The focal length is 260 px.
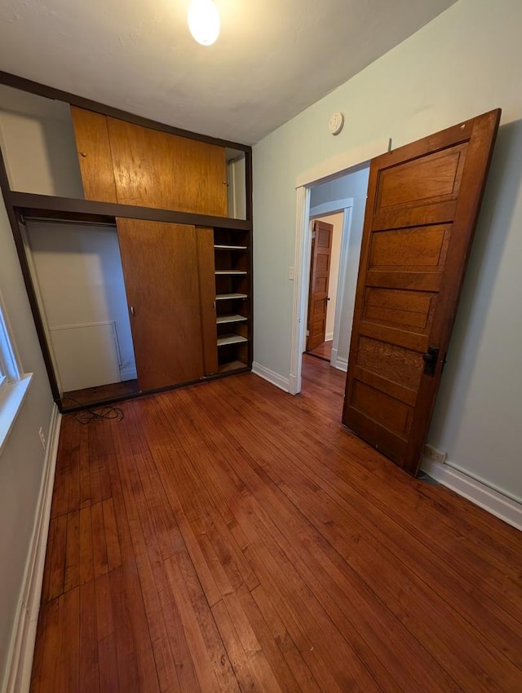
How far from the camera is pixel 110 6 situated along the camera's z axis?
1326 millimetres

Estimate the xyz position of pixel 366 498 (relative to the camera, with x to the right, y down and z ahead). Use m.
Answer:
(0.67, 0.96, 1.62)

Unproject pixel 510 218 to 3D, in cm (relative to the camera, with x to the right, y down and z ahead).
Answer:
(127, -66, 131)

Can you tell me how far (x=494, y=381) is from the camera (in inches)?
57.4

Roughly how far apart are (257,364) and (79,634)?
2712 mm

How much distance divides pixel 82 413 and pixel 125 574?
1759mm

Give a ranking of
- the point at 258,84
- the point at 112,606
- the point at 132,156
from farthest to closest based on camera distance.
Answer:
the point at 132,156 > the point at 258,84 > the point at 112,606

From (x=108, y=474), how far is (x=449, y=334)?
2.39 metres

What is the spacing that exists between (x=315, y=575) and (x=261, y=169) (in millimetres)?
3477

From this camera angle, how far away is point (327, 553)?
4.30 feet

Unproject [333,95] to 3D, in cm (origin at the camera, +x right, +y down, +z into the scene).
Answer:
(56, -193, 197)

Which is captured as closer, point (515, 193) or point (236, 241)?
point (515, 193)

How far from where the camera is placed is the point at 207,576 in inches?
47.8

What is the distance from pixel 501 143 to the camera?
1.29 meters

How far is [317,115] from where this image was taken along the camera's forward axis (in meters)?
2.13

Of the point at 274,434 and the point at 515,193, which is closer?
the point at 515,193

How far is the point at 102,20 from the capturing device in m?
1.40

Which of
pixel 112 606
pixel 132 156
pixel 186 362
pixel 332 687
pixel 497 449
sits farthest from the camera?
pixel 186 362

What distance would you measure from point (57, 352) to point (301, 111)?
3326mm

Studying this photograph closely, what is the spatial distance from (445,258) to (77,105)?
296 centimetres

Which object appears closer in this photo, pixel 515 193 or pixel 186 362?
pixel 515 193

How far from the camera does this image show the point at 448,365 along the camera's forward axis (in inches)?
64.1

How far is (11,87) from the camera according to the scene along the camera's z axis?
189 cm
